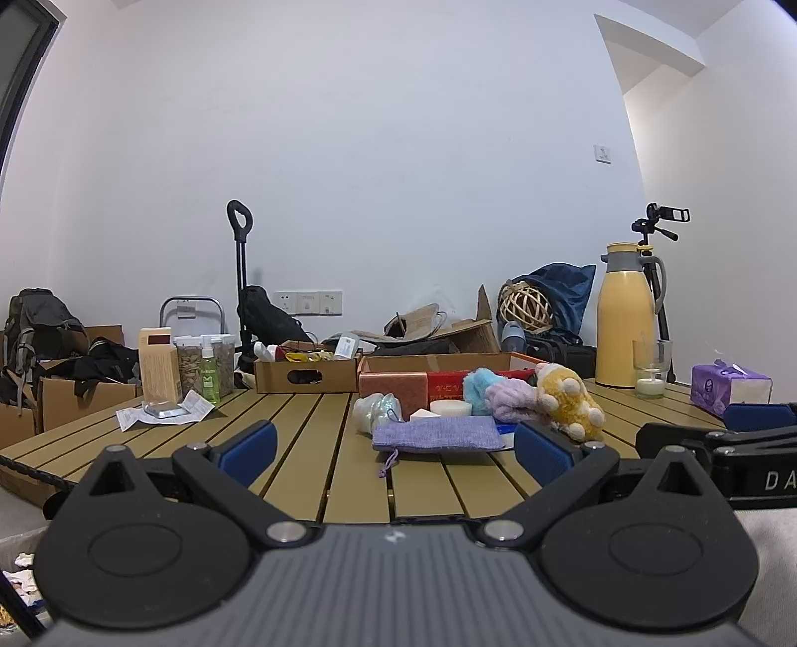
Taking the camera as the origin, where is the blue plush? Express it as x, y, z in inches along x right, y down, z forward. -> 4.3, 2.9, 20.2
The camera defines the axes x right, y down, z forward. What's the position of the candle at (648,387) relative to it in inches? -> 18.1, 3.9, 22.1
